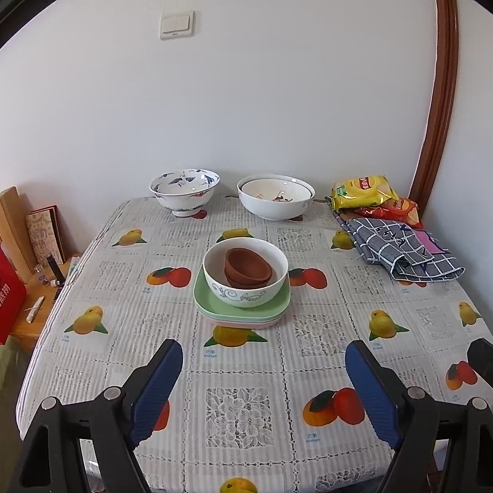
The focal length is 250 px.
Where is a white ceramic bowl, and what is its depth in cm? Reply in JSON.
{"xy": [242, 298], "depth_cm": 31.8}
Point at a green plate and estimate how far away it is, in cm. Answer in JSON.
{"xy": [213, 307], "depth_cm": 33.7}
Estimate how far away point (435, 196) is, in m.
0.662
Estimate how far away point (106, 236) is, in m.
0.503
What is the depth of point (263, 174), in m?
0.651
